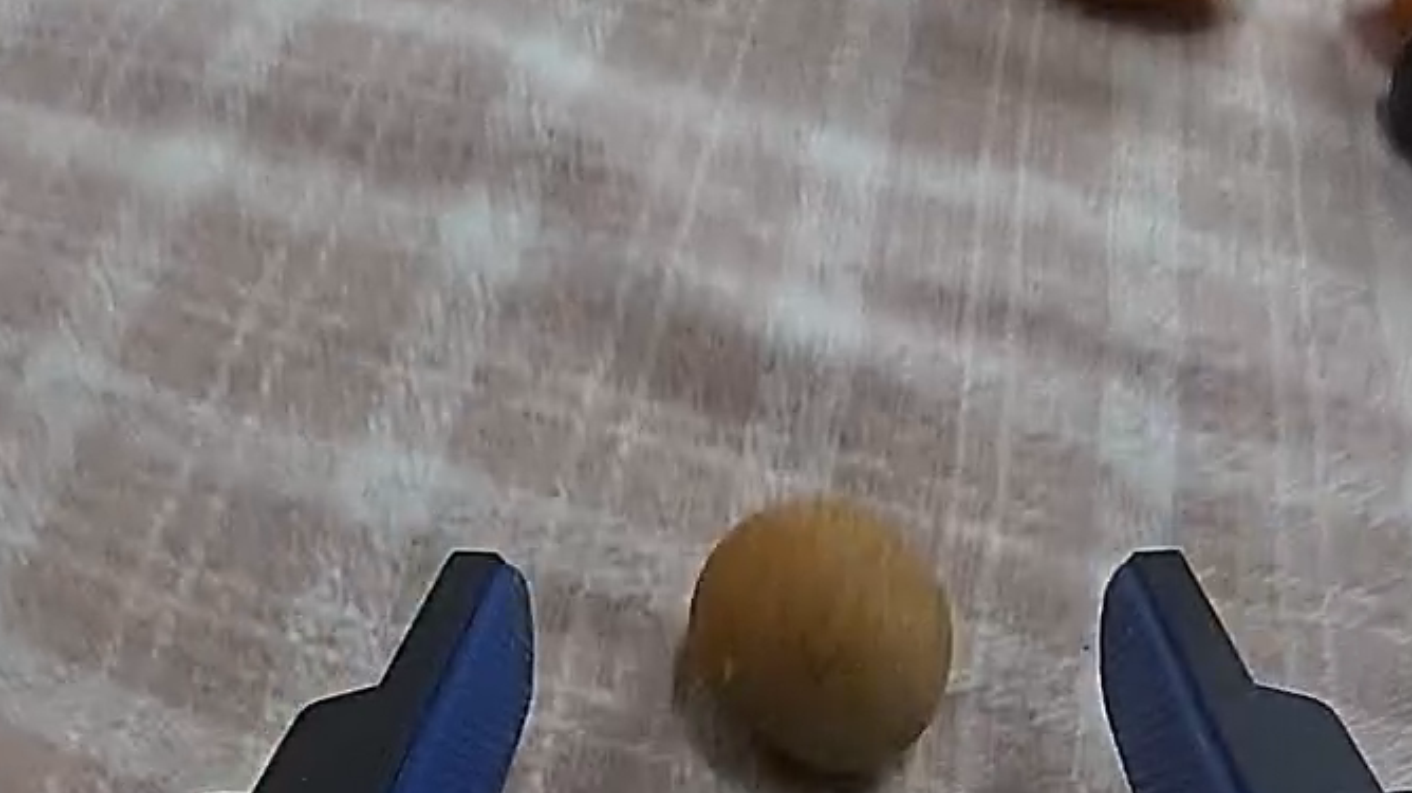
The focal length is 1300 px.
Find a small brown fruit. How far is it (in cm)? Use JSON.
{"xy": [819, 639], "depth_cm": 13.1}
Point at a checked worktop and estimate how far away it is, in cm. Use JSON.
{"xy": [212, 153], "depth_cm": 19.2}
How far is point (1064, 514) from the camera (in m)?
0.169
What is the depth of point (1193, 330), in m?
0.192
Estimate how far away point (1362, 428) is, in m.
0.182
